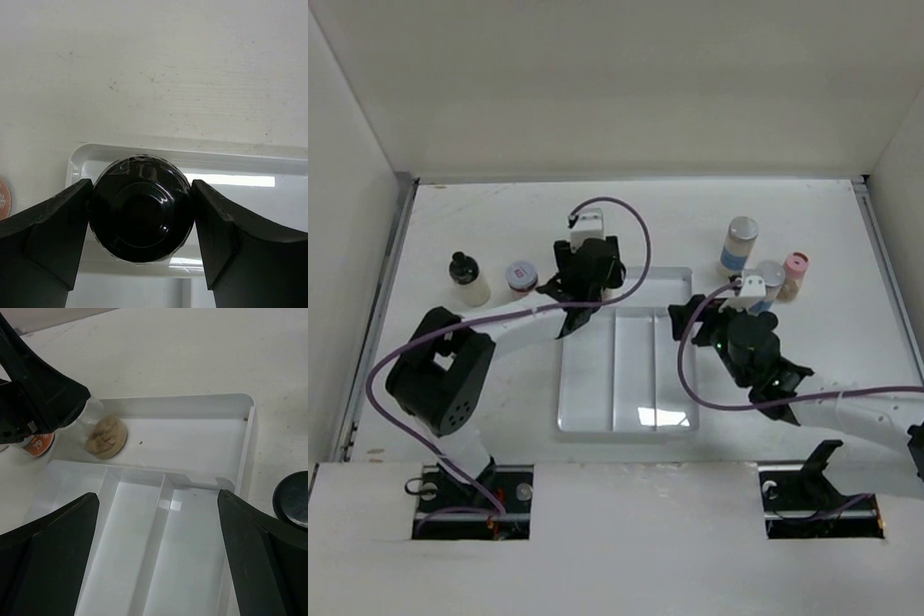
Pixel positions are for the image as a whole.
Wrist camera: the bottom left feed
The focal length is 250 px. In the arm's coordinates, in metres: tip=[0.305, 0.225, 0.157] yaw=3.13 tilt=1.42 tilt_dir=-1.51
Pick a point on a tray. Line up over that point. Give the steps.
Tray: at (248, 436)
Going straight down, the gripper lands at: (212, 544)
Gap right in the image: about 0.056 m
Gap up in the image: about 0.090 m
Image right, in the arm's axes = (cos(yaw), sin(yaw)) = (cos(3.13), sin(3.13)) = (-1.000, 0.012)
Image up, in the arm's axes = (-sin(yaw), cos(yaw)) = (-0.012, -1.000)
Move = gap right * image right + gap up * image up = 0.056 * (-1.000, 0.012) + 0.090 * (-0.012, -1.000) = (-0.057, -0.089) m
New position = tip + move = (0.305, 0.225) + (-0.057, -0.089) = (0.248, 0.136) m
Length of the move = sqrt((-0.057)^2 + (-0.089)^2) = 0.106 m
Lined up before the move (within 0.02 m)? 0.106 >= 0.02, so no
